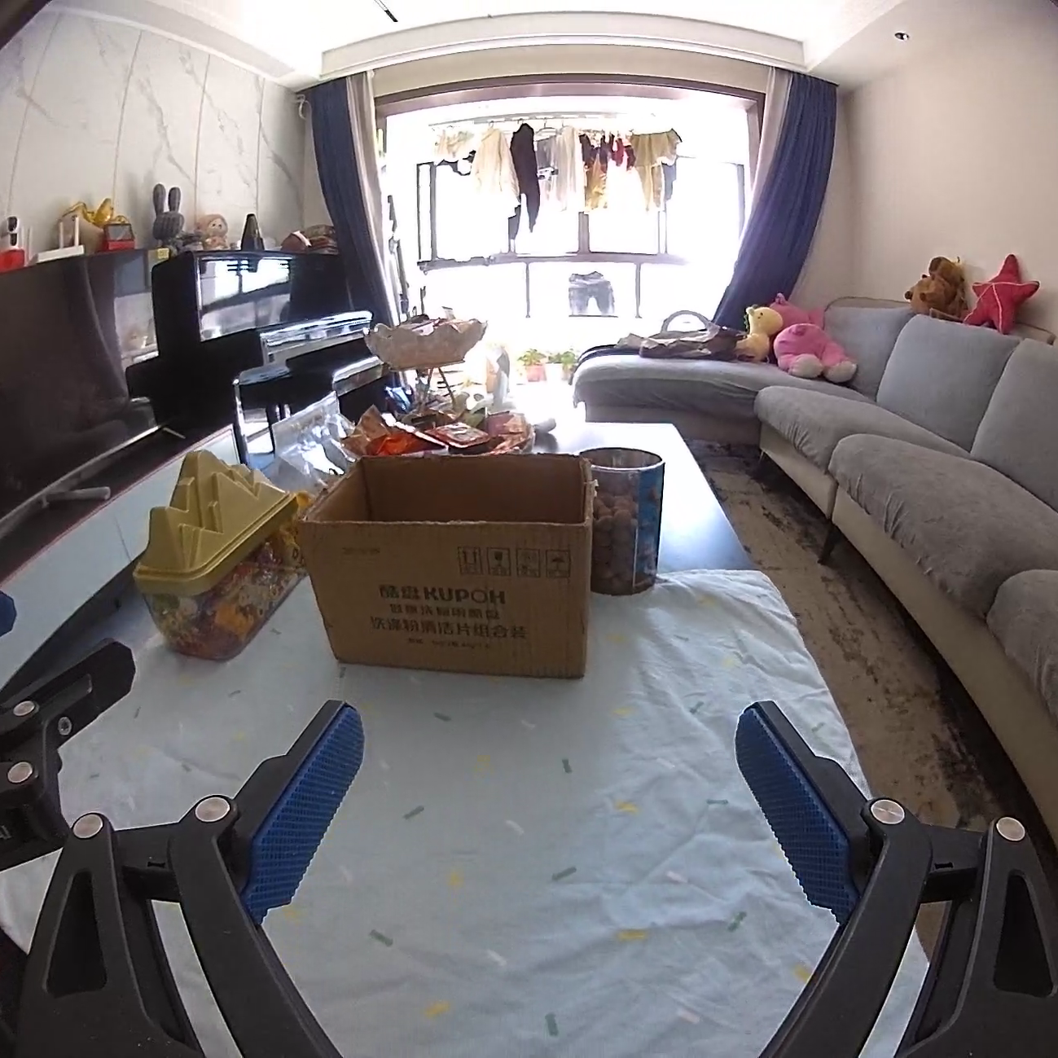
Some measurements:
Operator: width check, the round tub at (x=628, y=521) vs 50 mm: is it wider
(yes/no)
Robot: yes
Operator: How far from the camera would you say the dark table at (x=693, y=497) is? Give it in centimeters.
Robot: Looks like 77.8 cm.
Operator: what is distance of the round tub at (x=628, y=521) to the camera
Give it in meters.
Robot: About 0.496 m from the camera.
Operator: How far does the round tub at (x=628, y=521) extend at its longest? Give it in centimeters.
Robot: I'd say 16.5 cm.
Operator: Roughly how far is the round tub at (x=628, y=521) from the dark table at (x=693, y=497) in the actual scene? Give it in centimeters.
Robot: Somewhere around 32.6 cm.
